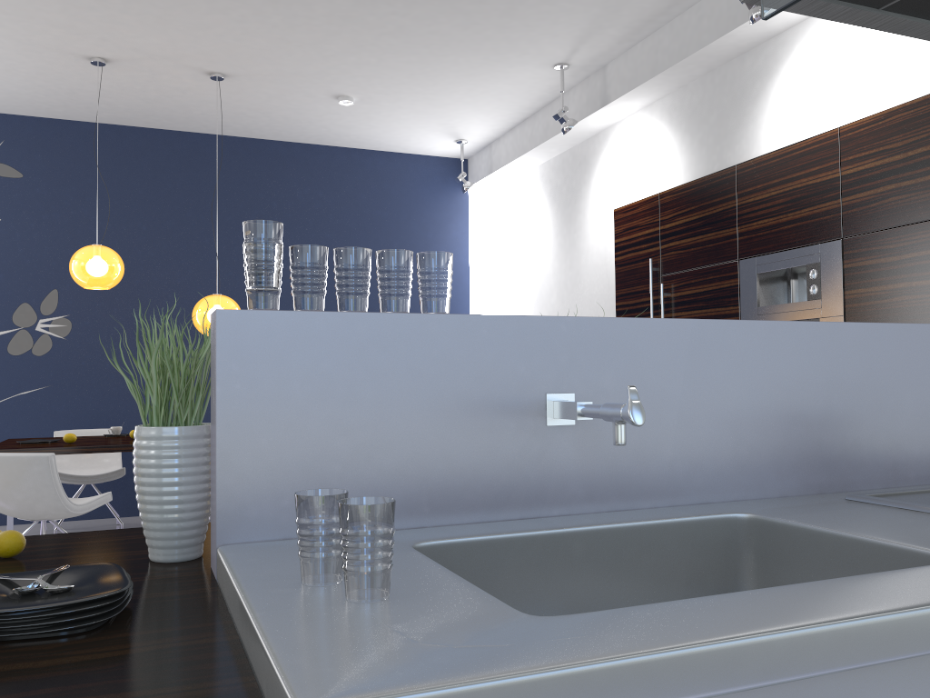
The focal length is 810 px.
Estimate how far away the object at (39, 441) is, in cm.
550.3
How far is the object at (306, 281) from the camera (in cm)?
145.5
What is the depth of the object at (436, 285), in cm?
154.6
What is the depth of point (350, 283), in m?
1.450
